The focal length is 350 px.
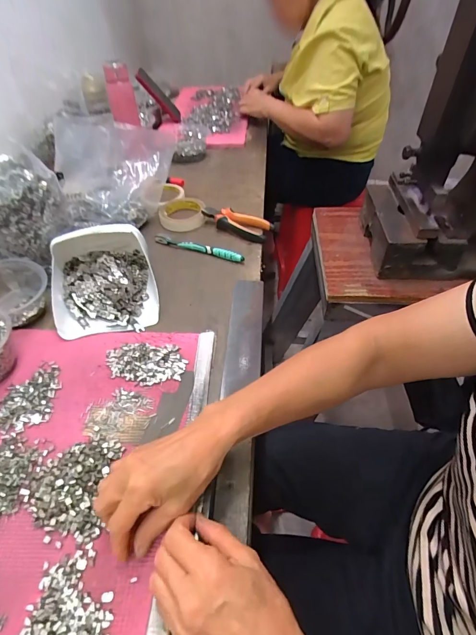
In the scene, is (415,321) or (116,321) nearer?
(415,321)

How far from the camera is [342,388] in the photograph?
1.213ft

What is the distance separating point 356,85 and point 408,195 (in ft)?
1.552

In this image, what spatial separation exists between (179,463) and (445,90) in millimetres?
608

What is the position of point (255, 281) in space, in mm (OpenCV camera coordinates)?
(29, -60, 580)

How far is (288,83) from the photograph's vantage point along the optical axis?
107.6cm

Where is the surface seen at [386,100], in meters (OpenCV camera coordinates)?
(0.441, -0.646, 1.031)

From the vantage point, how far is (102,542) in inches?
12.87

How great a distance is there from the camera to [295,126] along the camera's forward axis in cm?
100.5

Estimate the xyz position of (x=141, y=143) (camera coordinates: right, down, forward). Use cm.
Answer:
(-18.7, -33.7, 67.2)

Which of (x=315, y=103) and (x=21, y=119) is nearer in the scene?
(x=21, y=119)

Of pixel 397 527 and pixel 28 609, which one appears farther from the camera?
pixel 397 527

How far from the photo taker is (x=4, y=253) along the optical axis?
53.5 cm

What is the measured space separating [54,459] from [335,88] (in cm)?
102.5

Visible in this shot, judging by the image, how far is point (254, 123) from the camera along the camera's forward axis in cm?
112.3

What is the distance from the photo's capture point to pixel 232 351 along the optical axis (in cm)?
47.7

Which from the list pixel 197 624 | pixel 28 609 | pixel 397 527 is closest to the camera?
pixel 197 624

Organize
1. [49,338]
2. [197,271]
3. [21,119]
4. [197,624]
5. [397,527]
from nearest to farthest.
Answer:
[197,624] < [397,527] < [49,338] < [197,271] < [21,119]

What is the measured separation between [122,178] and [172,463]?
0.561 meters

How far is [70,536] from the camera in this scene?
330mm

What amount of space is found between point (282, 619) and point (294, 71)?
48.60 inches

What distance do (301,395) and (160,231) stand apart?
1.559 feet

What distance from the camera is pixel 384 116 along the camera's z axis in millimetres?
1065
